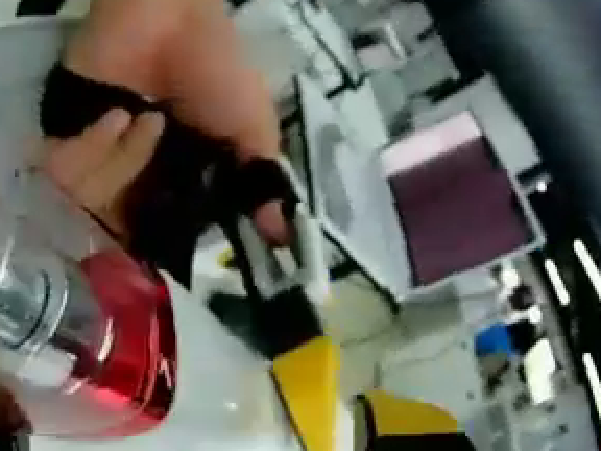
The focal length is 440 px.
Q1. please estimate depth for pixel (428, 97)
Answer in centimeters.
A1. 442.0 cm

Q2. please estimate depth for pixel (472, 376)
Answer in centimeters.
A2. 251.0 cm

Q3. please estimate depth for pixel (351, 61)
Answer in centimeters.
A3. 138.1 cm

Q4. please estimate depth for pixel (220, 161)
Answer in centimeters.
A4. 19.3 cm

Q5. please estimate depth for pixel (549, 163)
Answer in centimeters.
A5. 59.3 cm

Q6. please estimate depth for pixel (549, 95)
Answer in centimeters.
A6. 62.6 cm

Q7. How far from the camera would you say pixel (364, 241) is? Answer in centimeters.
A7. 63.1 cm

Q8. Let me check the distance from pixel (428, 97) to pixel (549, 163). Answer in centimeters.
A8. 414.4 cm

